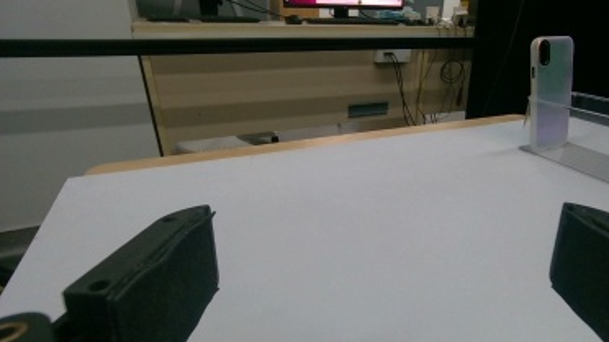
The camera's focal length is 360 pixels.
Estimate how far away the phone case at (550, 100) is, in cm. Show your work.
Actual span ≈ 14.6 cm
Endpoints: (549, 148), (552, 37)
Span in the image = sqrt((552 - 549)^2 + (148 - 37)^2) = 111 px
Depth = focal length * actual span / span in the image = 360 * 14.6 / 111 = 47.4 cm
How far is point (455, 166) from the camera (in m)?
0.444
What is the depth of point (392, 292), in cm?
23.9
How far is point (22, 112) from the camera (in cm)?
114.0
